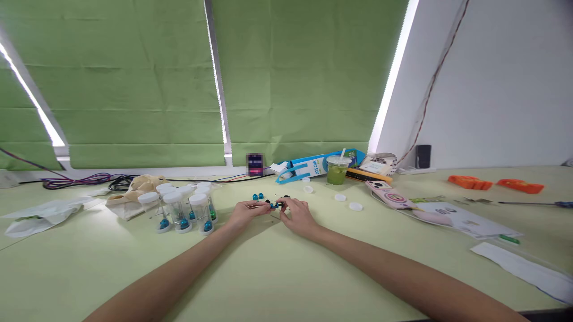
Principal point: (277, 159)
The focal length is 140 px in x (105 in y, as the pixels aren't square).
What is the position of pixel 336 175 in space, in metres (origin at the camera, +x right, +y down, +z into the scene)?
(0.248, 0.087, 0.591)

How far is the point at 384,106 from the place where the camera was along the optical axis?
2.080 feet

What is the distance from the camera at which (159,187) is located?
0.369 metres

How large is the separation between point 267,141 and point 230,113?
9.14 inches

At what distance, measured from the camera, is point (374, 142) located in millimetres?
715

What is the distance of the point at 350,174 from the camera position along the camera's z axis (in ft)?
2.185

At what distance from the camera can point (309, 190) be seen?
544 millimetres

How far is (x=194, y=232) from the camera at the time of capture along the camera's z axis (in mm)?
347

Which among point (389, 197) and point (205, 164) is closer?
point (389, 197)

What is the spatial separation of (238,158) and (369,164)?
61.5cm

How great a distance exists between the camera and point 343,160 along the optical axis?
1.862 feet

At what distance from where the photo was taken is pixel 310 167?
2.119ft

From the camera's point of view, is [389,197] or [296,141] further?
[296,141]

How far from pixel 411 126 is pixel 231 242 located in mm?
962

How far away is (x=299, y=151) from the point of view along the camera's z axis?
0.682 meters

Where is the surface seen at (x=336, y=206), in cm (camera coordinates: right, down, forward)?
(19.4, 20.1, 45.7)

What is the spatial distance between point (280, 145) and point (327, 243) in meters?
0.490

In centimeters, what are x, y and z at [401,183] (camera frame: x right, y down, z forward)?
(56.3, 14.6, 63.9)

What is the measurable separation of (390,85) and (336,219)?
0.732 m

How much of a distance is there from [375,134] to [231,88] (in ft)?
2.369
